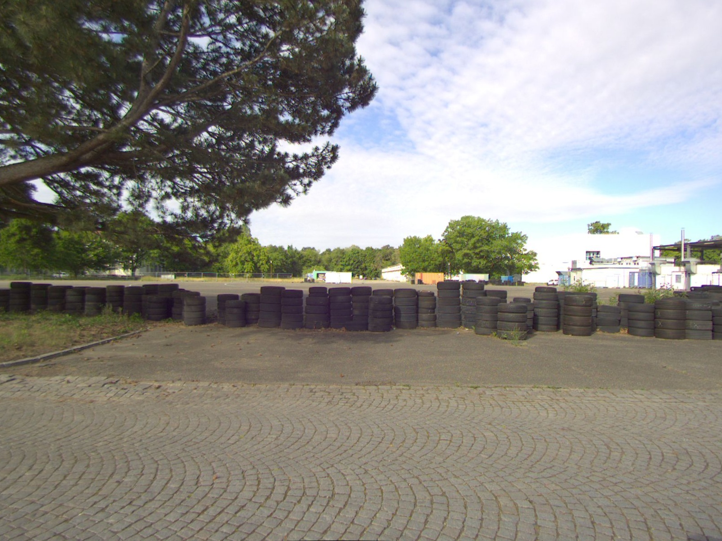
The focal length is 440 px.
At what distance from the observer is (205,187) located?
30.6ft

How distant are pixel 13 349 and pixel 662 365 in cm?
1077

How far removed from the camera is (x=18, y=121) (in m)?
6.02

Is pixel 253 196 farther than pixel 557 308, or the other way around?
pixel 557 308

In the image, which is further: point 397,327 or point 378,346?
point 397,327

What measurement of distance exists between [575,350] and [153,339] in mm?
8409

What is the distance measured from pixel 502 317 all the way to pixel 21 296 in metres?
15.3

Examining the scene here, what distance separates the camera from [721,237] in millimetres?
66680

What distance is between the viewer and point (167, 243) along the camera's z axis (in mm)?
15531

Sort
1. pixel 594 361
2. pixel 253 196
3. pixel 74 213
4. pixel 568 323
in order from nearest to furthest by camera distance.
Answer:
pixel 594 361 < pixel 253 196 < pixel 74 213 < pixel 568 323

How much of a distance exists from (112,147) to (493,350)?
1037 cm

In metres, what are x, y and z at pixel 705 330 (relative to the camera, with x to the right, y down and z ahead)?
(9.20, 1.54, 12.30)

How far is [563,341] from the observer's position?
979cm

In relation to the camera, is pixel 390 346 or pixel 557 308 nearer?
pixel 390 346

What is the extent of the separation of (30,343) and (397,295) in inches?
340

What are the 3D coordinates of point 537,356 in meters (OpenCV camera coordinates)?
(3.09, 1.46, 7.98)

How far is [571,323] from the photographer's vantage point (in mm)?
12046

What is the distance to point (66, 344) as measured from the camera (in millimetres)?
8215

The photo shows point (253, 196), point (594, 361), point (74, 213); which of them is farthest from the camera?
point (74, 213)

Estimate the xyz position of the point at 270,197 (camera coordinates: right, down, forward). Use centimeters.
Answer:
(-180, -139, 874)

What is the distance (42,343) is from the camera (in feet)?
25.6

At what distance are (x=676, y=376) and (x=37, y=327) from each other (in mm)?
11383

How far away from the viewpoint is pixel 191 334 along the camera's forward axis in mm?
9640
